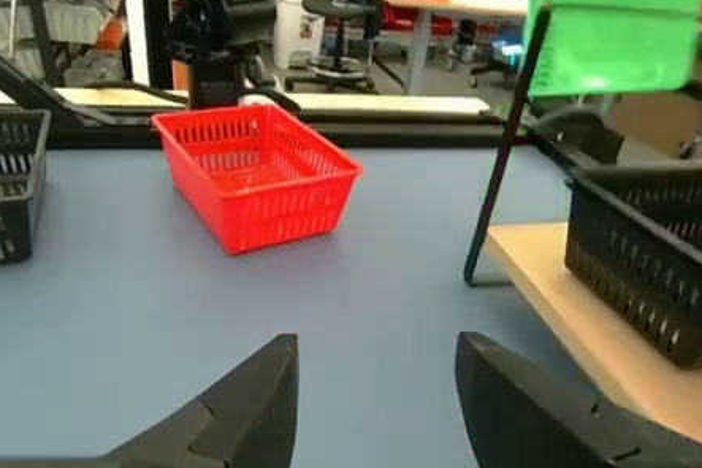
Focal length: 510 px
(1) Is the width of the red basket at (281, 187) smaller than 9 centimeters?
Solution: no
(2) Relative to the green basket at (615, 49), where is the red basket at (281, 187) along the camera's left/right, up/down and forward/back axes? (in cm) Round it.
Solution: left by 19 / down by 7 / forward by 6
